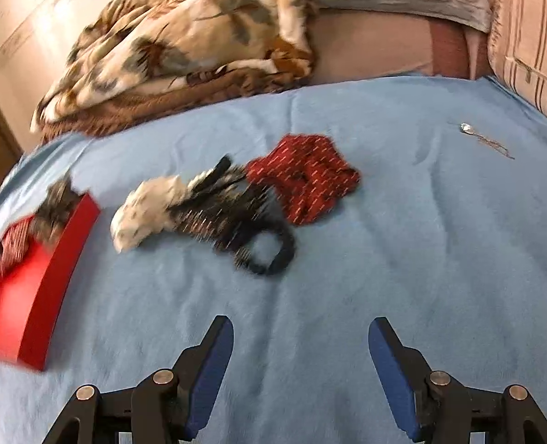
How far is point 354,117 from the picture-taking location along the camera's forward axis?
0.369m

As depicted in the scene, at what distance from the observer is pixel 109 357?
7.31 inches

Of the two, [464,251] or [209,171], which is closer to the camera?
[464,251]

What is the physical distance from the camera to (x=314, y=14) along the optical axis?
1.305 feet

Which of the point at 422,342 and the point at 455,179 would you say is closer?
the point at 422,342

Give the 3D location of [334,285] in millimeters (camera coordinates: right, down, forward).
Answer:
(43, 46, 196)

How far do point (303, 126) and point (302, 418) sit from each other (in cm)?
34.5

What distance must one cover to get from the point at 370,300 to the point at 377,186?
0.405ft

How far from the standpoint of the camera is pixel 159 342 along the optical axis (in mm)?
191

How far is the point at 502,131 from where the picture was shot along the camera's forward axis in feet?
0.963

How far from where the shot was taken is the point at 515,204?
20.4cm

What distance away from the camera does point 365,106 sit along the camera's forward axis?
15.38 inches

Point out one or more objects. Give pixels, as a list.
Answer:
- small silver chain [485, 137]

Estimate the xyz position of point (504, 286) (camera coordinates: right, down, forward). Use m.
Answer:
(0.172, 0.045, 0.155)

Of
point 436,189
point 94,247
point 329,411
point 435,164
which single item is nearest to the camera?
point 329,411

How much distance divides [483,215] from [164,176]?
37.5 cm

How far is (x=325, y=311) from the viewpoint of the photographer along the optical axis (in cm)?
18.3

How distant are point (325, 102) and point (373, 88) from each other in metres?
0.105
